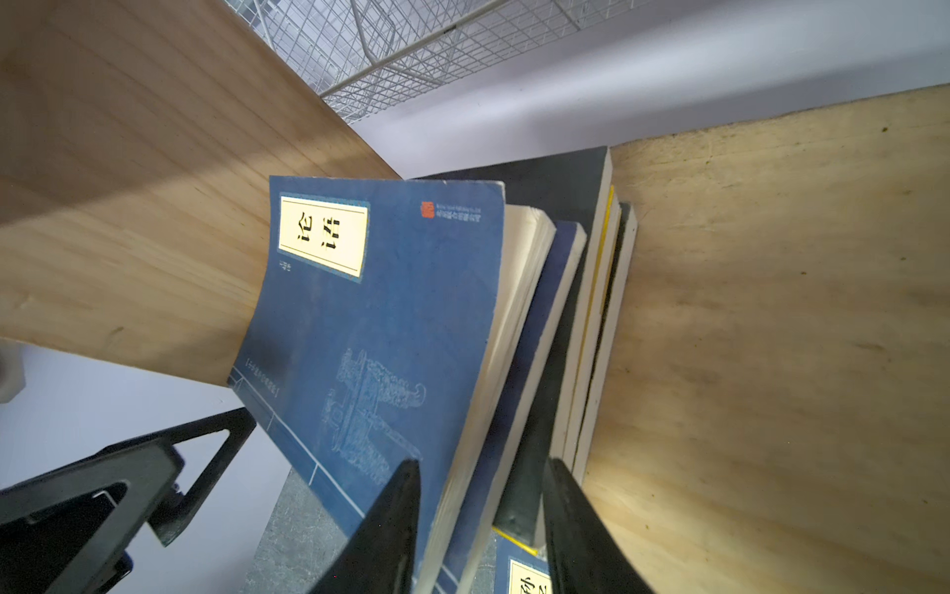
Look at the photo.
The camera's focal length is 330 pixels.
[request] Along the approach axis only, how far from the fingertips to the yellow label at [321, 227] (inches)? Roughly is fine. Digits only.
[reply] 4
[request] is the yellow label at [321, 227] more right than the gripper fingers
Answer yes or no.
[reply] No
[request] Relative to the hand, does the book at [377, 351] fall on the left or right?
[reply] left
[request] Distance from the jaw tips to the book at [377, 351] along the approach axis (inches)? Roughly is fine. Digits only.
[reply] 2
